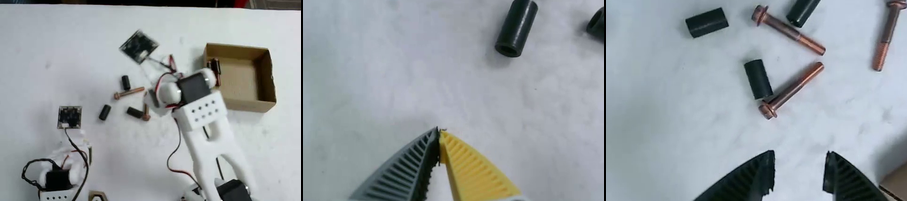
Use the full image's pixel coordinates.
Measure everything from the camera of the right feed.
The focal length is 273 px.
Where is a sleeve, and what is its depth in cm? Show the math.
Location: (758, 78)
Edge pixels: (752, 61), (764, 97)
Span in the image = sqrt((764 - 752)^2 + (97 - 61)^2) = 38 px
Physical span: about 3.4 cm
Depth = focal length * physical span / span in the image = 273 * 3.4 / 38 = 24.4 cm
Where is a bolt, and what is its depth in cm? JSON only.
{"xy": [792, 89], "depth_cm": 24.8}
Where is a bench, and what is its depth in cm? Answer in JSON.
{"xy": [666, 121], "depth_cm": 24.6}
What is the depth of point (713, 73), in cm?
25.0
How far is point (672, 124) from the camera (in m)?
0.247
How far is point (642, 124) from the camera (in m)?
0.244
